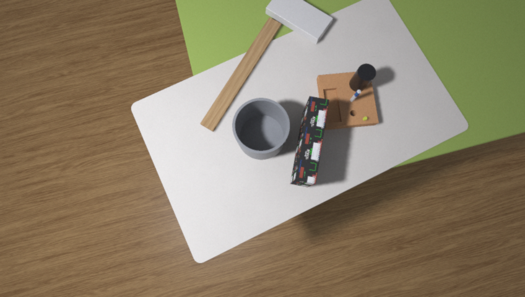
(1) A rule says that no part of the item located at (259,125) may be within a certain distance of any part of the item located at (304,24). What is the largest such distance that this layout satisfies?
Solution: 18.5cm.
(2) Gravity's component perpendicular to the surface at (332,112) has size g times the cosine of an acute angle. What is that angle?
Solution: 0 deg.
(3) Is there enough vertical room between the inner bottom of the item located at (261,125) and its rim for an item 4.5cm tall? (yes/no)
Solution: Yes.
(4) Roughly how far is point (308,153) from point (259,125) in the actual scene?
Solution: 14.6cm.
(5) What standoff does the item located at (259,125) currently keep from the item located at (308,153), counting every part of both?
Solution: 2.3cm.
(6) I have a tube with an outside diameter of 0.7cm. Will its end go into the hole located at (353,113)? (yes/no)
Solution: Yes.
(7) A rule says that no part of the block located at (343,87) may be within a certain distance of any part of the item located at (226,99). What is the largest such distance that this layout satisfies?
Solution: 12.6cm.
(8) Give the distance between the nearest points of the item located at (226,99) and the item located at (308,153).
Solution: 13.7cm.
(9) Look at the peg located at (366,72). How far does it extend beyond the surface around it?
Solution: 5.5cm.
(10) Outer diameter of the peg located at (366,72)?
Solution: 3.4cm.
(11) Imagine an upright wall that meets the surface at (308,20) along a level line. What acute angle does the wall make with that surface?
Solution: 90 deg.
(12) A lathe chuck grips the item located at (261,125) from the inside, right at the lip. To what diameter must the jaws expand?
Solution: 9.2cm.
